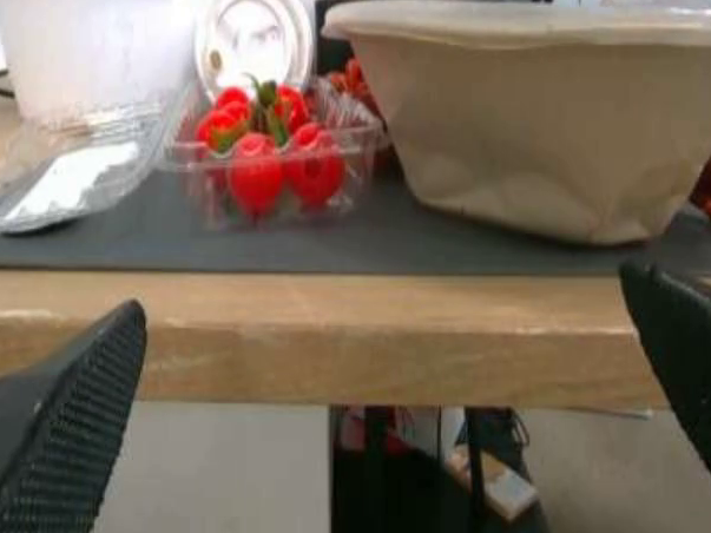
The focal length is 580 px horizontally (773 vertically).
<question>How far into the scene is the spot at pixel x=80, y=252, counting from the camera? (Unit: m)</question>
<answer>0.215 meters</answer>
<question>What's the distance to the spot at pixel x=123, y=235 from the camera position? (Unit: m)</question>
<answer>0.231 meters</answer>
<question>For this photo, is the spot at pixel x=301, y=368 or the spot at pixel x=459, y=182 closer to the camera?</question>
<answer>The spot at pixel x=301, y=368</answer>
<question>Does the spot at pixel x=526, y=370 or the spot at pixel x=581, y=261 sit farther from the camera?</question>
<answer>The spot at pixel x=581, y=261</answer>
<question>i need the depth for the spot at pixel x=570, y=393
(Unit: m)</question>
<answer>0.176 meters</answer>
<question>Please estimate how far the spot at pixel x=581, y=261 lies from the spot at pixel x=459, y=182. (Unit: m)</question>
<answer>0.055 meters</answer>
